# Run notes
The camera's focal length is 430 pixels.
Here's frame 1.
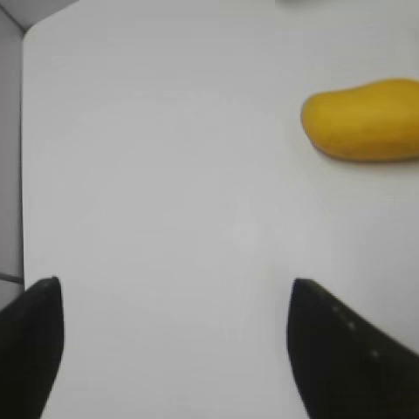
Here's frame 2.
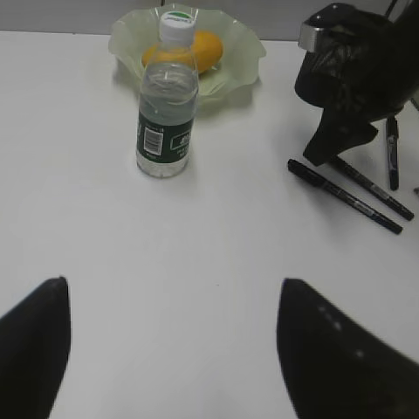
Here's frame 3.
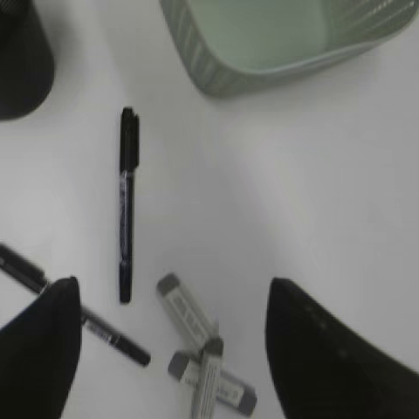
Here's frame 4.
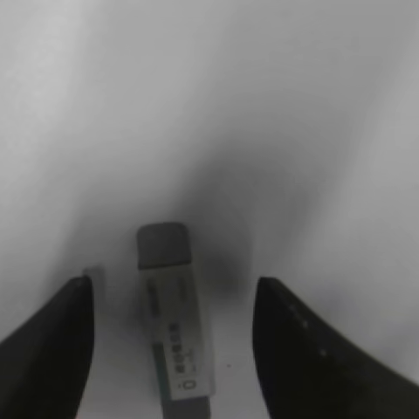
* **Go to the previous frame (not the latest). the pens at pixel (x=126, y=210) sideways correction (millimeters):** left by 31
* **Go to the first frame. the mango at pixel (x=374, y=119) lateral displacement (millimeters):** right by 152
